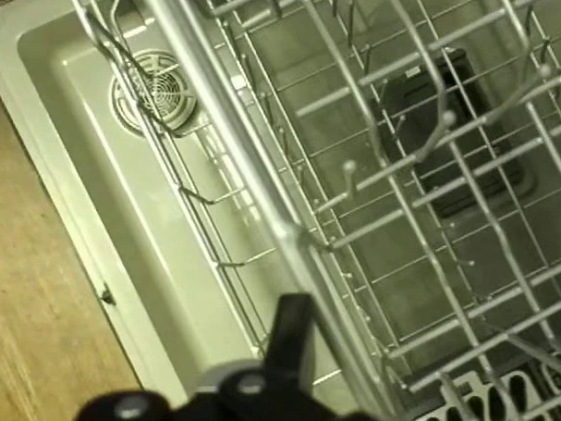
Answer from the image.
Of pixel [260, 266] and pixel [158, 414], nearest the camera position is pixel [158, 414].
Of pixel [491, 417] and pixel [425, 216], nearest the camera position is pixel [491, 417].
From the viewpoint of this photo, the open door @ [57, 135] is 693 millimeters away.
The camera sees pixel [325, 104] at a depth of 661 millimeters.
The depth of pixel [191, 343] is 665 millimeters.
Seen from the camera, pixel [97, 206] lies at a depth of 684 millimeters.
